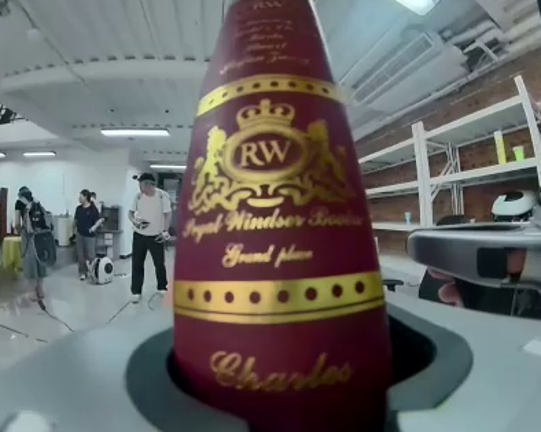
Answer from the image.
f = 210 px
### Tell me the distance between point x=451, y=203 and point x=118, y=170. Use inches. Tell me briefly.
The segment joining point x=451, y=203 and point x=118, y=170 has a length of 257in.

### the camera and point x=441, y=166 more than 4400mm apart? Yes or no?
no

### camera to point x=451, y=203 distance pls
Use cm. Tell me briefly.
Point x=451, y=203 has a depth from the camera of 179cm.

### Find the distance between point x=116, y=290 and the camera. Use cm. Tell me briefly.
The range from the camera to point x=116, y=290 is 289cm.

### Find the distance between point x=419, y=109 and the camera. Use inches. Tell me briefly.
The depth of point x=419, y=109 is 82in.

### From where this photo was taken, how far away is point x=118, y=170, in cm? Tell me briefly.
From where the picture was taken, point x=118, y=170 is about 463cm away.

